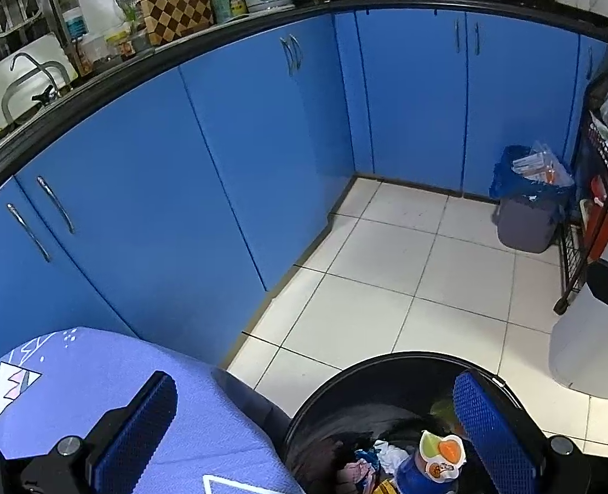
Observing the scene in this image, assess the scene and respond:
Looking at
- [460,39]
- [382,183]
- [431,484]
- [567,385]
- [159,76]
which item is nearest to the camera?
[431,484]

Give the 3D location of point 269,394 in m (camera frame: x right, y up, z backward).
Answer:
(-0.093, -0.381, -0.821)

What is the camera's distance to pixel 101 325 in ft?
1.722

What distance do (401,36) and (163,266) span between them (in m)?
0.997

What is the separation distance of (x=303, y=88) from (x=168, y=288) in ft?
2.242

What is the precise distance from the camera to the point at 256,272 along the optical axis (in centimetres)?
94.7

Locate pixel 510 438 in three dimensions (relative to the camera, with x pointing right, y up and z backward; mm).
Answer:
(51, -46, -62)

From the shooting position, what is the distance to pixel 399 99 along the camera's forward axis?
3.651 feet

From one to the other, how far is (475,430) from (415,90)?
1.196 metres

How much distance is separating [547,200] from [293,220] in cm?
79.3

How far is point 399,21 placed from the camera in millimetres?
902

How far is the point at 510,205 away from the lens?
936 millimetres

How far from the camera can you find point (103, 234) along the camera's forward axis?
20.08 inches

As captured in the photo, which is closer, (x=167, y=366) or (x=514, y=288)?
(x=167, y=366)

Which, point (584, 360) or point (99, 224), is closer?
point (99, 224)

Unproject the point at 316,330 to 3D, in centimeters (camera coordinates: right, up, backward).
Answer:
(3.5, -23.6, -94.0)

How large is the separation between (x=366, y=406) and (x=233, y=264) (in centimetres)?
58.6

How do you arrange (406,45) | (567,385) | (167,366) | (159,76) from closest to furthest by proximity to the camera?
(167,366) → (159,76) → (567,385) → (406,45)

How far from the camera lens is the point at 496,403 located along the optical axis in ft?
0.248

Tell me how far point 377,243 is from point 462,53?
2.380ft

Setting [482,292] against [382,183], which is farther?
[382,183]

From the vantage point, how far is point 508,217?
974mm

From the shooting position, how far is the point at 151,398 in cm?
8.1
